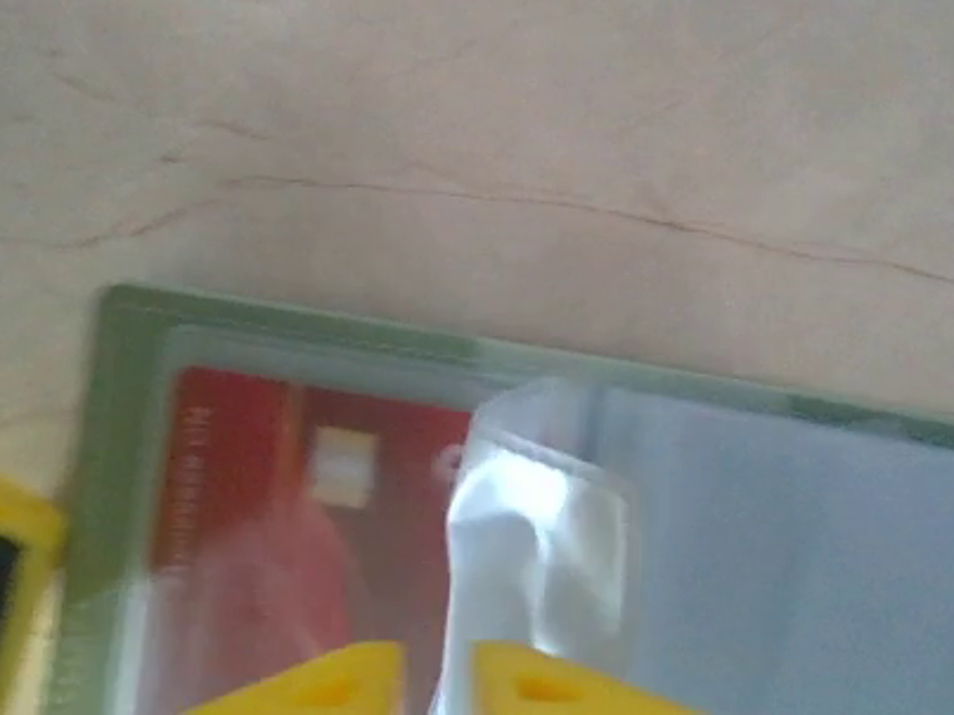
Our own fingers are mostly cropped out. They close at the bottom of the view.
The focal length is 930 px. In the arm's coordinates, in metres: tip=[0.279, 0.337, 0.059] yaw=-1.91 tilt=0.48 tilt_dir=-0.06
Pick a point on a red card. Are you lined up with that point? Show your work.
Red card: at (301, 507)
Spot straight below the gripper: (474, 588)
Offset right in the image ≈ -0.026 m
Offset up in the image ≈ 0.011 m
Image right, in the arm's axes = (cos(yaw), sin(yaw)) = (cos(-1.91), sin(-1.91)) = (-0.333, -0.943)
Image up, in the arm's axes = (-sin(yaw), cos(yaw)) = (0.943, -0.333)
Move = offset right × image right + offset up × image up = -0.026 × (-0.333, -0.943) + 0.011 × (0.943, -0.333) = (0.019, 0.021) m
New position = tip + move = (0.279, 0.337) + (0.019, 0.021) = (0.298, 0.358) m
Length of the move = √(0.019² + 0.021²) = 0.028 m
Lined up (within 0.02 m)? 0.028 ≥ 0.02, so no
